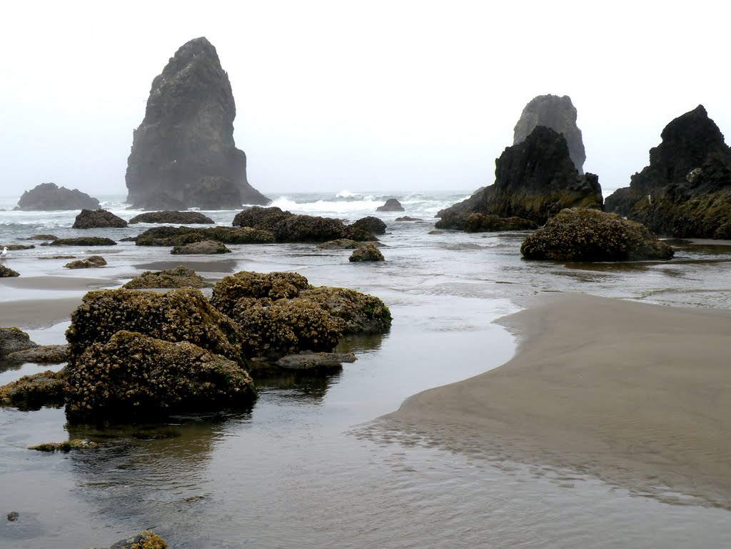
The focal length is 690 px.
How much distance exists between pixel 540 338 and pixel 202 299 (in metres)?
3.38

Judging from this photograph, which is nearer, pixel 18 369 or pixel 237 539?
pixel 237 539

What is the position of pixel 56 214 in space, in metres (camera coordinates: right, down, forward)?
(-28.46, -5.48, 63.41)

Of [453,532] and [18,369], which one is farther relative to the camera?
[18,369]

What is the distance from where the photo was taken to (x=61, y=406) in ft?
16.5

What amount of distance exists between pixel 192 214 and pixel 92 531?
4547cm

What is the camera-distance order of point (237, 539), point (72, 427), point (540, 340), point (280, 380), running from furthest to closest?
point (540, 340)
point (280, 380)
point (72, 427)
point (237, 539)

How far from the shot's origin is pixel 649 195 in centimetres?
3148

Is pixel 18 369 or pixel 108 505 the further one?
pixel 18 369

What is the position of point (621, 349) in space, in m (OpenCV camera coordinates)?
(2.26, 0.67, 6.09)

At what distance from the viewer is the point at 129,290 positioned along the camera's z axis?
613cm

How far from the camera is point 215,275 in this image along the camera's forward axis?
46.9 ft

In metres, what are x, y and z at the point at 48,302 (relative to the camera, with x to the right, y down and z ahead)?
(-4.45, 0.39, 9.69)

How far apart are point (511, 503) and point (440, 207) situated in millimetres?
67677

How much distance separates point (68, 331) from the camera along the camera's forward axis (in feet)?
18.5

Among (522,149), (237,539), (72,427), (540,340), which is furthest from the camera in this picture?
(522,149)

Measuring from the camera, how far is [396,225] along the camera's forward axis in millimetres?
41188

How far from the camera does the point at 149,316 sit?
5871 mm

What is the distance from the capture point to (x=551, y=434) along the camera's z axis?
4105 mm

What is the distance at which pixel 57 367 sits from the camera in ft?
20.1

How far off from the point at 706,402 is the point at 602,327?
9.42ft

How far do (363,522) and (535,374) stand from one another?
2818mm

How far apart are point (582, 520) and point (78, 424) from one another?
3.27 m
